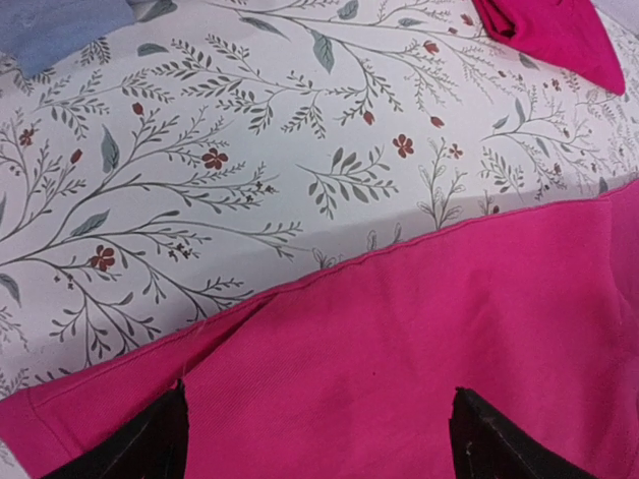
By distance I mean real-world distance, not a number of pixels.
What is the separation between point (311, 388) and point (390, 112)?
0.189 metres

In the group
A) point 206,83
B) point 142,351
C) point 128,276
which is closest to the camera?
point 142,351

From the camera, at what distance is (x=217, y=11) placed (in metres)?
0.211

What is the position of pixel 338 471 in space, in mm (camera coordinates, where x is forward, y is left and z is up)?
(177, -11, -139)

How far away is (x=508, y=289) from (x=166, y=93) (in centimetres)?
27.4

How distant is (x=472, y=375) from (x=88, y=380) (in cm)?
23.7

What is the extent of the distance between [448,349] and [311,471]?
0.113 m

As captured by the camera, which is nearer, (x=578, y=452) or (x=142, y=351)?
(x=142, y=351)

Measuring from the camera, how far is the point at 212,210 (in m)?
0.196

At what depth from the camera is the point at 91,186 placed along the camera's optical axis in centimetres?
17.9

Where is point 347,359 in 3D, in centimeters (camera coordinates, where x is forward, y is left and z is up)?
(18.6, -1.6, -6.7)

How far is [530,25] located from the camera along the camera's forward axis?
0.830 feet

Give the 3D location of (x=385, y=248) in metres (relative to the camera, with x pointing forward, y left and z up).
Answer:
(0.198, -0.038, -0.005)

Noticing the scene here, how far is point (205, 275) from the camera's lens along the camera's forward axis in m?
0.191

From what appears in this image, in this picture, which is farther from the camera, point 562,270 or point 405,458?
point 562,270

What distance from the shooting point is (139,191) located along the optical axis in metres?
0.187

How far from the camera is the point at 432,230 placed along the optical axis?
0.229 metres

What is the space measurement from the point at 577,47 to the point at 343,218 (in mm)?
351

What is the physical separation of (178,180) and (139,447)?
160mm

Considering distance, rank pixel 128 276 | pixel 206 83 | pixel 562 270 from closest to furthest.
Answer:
pixel 128 276 → pixel 206 83 → pixel 562 270

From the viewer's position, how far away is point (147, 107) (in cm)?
19.2

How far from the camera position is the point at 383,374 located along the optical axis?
0.190 metres

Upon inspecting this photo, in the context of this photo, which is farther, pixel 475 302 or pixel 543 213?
pixel 543 213
